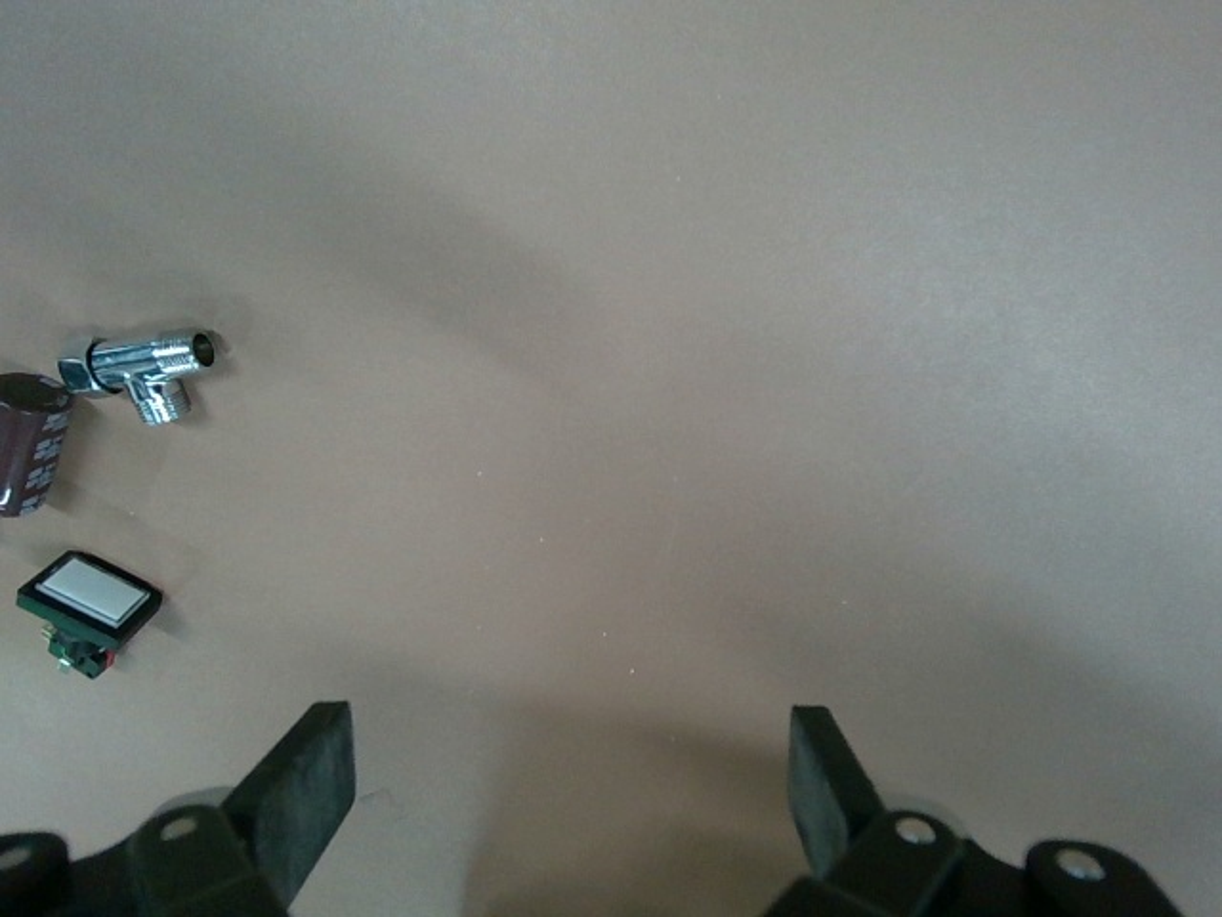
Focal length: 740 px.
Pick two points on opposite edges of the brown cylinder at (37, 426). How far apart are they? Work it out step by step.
Actual size ≈ 6.4 cm
Edge pixels: (37, 375), (37, 509)
Apparent size = 509 − 375 = 134 px
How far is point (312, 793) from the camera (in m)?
0.130
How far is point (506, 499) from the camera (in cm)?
34.1
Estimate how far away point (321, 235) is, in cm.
30.0
